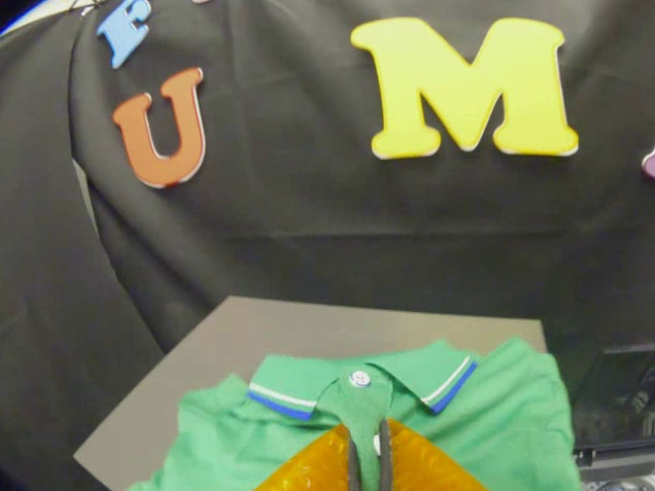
Ranking the point at (x=330, y=109) and the grey table located at (x=221, y=350) by distance from the camera, which comes out farther?
=> the point at (x=330, y=109)
Ranking the point at (x=561, y=167) and the point at (x=143, y=89) by distance from the camera, which comes out farther?
=> the point at (x=143, y=89)
Ranking the point at (x=593, y=487) and the point at (x=257, y=257) by distance from the camera, which comes out farther?
=> the point at (x=257, y=257)
Ranking the point at (x=133, y=255) and the point at (x=574, y=250) by distance from the camera, which comes out farther?
=> the point at (x=133, y=255)
Roughly how far is the point at (x=593, y=487) from the grey table located at (x=221, y=350) in the actual scene (m)?
=> 0.588m
Estimate the real-world distance between the point at (x=133, y=255) and the point at (x=257, y=257). (in m)
=> 0.471m
distance the point at (x=574, y=250) and the point at (x=330, y=109)
(in m)
=> 0.592m
